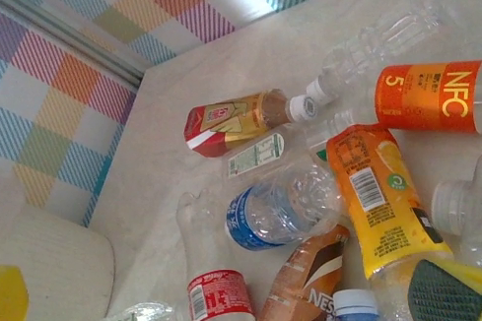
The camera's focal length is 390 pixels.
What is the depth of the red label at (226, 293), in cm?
39.0
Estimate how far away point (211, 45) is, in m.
0.723
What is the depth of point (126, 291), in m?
0.579
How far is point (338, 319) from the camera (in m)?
0.307
